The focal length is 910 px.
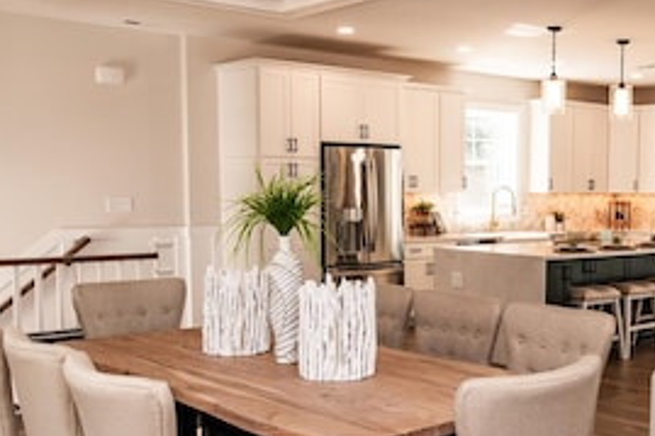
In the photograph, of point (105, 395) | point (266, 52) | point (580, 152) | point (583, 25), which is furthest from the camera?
point (580, 152)

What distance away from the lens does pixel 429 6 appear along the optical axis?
602 cm

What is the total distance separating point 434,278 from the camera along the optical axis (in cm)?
781

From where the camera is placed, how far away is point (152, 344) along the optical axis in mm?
3710

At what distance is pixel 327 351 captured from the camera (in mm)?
2934

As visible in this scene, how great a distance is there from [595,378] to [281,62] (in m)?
5.63

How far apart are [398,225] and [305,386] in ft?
17.0

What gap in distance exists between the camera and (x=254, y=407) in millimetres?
2586

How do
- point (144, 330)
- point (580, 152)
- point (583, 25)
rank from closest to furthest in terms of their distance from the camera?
point (144, 330)
point (583, 25)
point (580, 152)

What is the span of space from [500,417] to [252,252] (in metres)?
5.63

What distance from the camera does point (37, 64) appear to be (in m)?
6.96

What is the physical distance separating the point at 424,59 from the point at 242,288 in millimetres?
5540

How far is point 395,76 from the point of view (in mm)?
8135

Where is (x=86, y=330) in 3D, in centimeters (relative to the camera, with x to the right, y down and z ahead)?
(-106, 51, 428)

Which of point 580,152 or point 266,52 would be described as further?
point 580,152

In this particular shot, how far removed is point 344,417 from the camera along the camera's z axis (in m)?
2.45

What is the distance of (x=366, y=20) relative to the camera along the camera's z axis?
665 centimetres

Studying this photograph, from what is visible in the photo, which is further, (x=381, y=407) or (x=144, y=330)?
(x=144, y=330)

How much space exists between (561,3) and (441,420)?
4.00m

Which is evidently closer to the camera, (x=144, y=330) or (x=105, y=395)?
(x=105, y=395)

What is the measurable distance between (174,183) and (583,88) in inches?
199

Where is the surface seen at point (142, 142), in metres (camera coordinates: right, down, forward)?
(-1.39, -0.57, 7.39)

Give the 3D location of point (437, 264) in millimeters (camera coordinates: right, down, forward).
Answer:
(934, 392, 7611)
